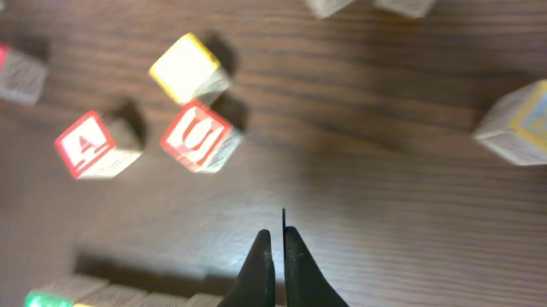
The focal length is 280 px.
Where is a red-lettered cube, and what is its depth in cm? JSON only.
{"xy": [97, 145], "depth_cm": 16.2}
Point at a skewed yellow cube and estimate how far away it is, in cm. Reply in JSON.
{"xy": [185, 67], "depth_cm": 15.8}
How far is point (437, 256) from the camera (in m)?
0.16
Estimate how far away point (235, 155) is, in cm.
18.1
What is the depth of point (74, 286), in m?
0.17
